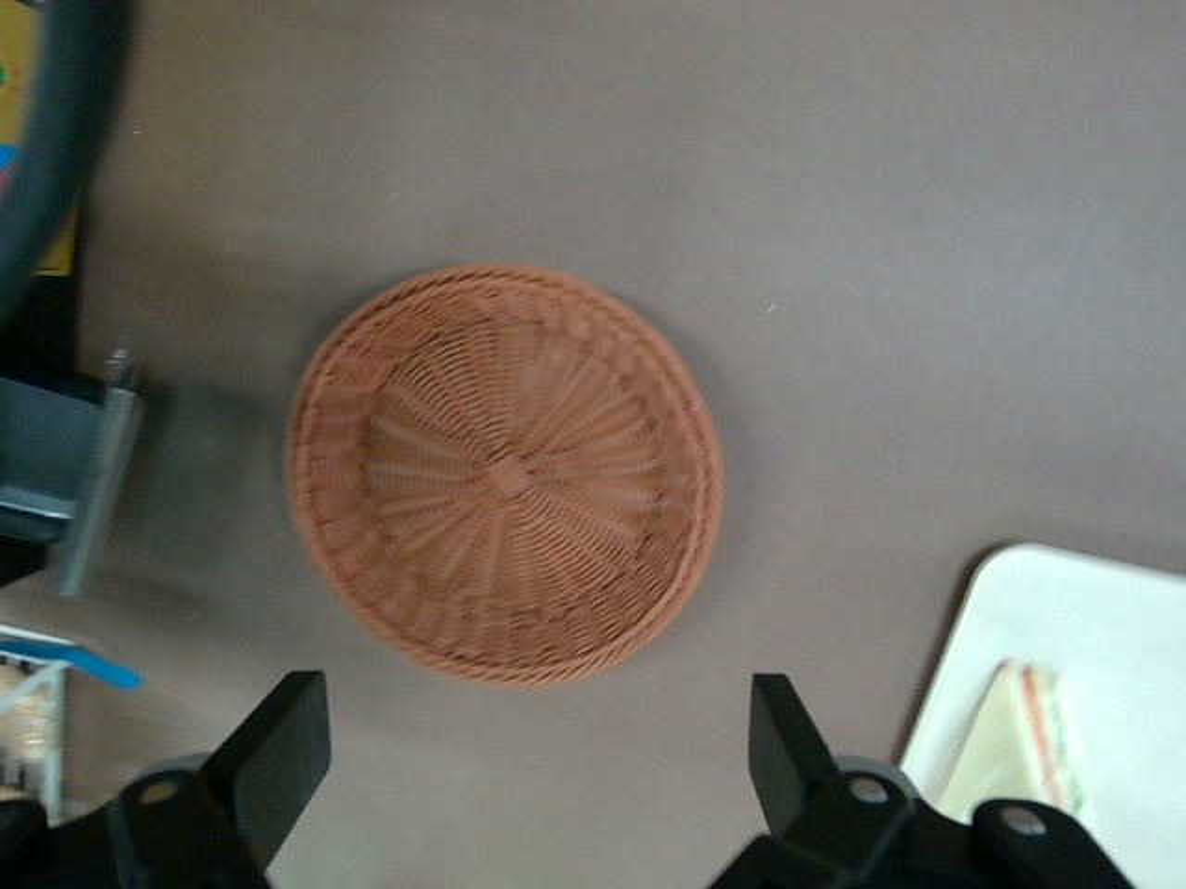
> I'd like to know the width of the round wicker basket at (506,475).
0.290 m
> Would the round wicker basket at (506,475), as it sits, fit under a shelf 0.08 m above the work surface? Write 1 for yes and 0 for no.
1
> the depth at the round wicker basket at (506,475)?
0.511 m
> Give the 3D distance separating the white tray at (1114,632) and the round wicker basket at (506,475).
0.455 m
